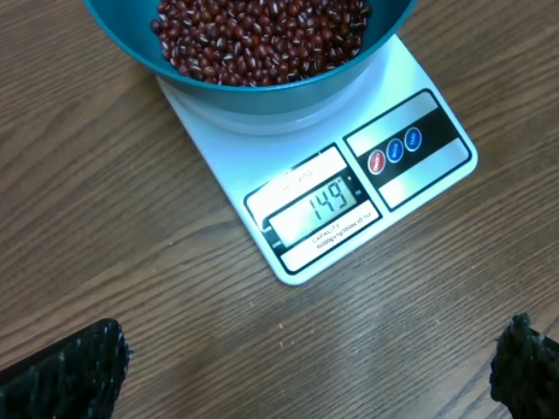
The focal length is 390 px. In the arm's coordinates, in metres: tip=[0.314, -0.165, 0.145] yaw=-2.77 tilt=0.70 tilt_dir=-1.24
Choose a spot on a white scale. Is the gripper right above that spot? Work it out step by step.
White scale: at (329, 167)
Going straight down, the gripper lands at: (309, 318)
Offset right in the image ≈ 0.011 m
Offset up in the image ≈ 0.091 m
Image right, in the arm's axes = (cos(yaw), sin(yaw)) = (cos(-2.77), sin(-2.77)) = (-0.932, -0.363)
Image up, in the arm's axes = (-sin(yaw), cos(yaw)) = (0.363, -0.932)
Move = offset right · image right + offset up · image up = 0.011 · (-0.932, -0.363) + 0.091 · (0.363, -0.932) = (0.023, -0.089) m
New position = tip + move = (0.314, -0.165) + (0.023, -0.089) = (0.337, -0.254) m
Length of the move = √(0.023² + (-0.089)²) = 0.092 m
Lined up (within 0.02 m)? 0.092 ≥ 0.02, so no
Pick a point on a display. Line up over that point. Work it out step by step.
Display: at (329, 201)
Going straight down, the gripper lands at: (309, 318)
Offset right in the image ≈ 0.011 m
Offset up in the image ≈ 0.071 m
Image right, in the arm's axes = (cos(yaw), sin(yaw)) = (cos(-2.77), sin(-2.77)) = (-0.932, -0.363)
Image up, in the arm's axes = (-sin(yaw), cos(yaw)) = (0.363, -0.932)
Move = offset right · image right + offset up · image up = 0.011 · (-0.932, -0.363) + 0.071 · (0.363, -0.932) = (0.016, -0.070) m
New position = tip + move = (0.314, -0.165) + (0.016, -0.070) = (0.330, -0.235) m
Length of the move = √(0.016² + (-0.070)²) = 0.072 m
Lined up before the move (within 0.02 m)? 0.072 ≥ 0.02, so no
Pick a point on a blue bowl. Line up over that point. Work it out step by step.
Blue bowl: at (122, 5)
Going straight down, the gripper lands at: (309, 318)
Offset right in the image ≈ -0.099 m
Offset up in the image ≈ 0.158 m
Image right, in the arm's axes = (cos(yaw), sin(yaw)) = (cos(-2.77), sin(-2.77)) = (-0.932, -0.363)
Image up, in the arm's axes = (-sin(yaw), cos(yaw)) = (0.363, -0.932)
Move = offset right · image right + offset up · image up = -0.099 · (-0.932, -0.363) + 0.158 · (0.363, -0.932) = (0.150, -0.111) m
New position = tip + move = (0.314, -0.165) + (0.150, -0.111) = (0.464, -0.276) m
Length of the move = √(0.150² + (-0.111)²) = 0.187 m
Lined up before the move (within 0.02 m)? 0.187 ≥ 0.02, so no
